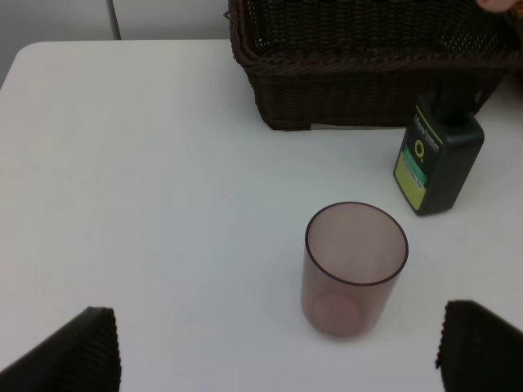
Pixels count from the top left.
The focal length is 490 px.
Q: If a vertical crop line were drawn between the dark bottle at column 444, row 139 and the cup, which side, left or right, should you keep to retain the dark bottle at column 444, row 139?
A: right
Q: In pixel coordinates where y counts downward from the top row, which of the cup or the dark bottle at column 444, row 139 has the larger y value?
A: the cup
Q: Nudging the cup sideways with fingers on its right side in the camera's view: toward the gripper or away from the gripper?
A: toward the gripper
Q: If the photo were rotated 180 degrees, which side would the dark bottle at column 444, row 139 end up on, left or right?
A: left
